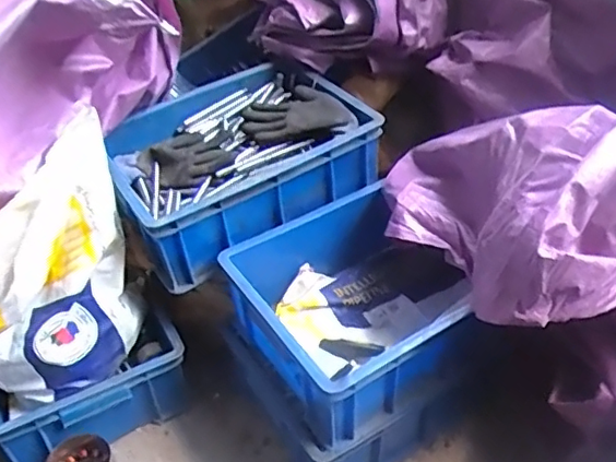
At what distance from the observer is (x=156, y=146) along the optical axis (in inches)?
40.71

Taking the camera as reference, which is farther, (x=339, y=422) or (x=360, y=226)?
(x=360, y=226)

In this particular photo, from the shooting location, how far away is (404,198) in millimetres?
909

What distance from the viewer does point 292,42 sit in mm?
1095

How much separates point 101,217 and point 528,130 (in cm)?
56.8

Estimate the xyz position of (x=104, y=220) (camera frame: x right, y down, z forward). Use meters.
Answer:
(-0.278, -0.015, 0.851)

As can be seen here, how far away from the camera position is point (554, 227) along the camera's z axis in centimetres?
66.4

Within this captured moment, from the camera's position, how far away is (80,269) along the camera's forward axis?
87.7 cm

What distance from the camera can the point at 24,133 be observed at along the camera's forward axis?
897 millimetres

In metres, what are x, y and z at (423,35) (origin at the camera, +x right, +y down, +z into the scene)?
(0.194, -0.329, 1.063)

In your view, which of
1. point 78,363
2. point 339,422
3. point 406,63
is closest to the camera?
point 339,422

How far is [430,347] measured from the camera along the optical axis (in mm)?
807

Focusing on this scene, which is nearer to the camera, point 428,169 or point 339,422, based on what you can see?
point 339,422

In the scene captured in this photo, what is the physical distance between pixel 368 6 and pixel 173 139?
380 mm

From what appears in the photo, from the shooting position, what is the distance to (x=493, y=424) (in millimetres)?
938

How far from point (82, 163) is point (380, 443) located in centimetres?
56.1

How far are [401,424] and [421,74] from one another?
0.605 metres

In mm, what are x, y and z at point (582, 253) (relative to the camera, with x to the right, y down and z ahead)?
(302, 25, 699)

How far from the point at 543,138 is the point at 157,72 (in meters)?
0.575

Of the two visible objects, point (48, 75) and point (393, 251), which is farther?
point (393, 251)

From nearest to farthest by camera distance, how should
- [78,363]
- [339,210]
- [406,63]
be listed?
[78,363], [339,210], [406,63]

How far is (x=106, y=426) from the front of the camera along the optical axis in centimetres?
96.3

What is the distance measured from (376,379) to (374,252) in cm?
32.1
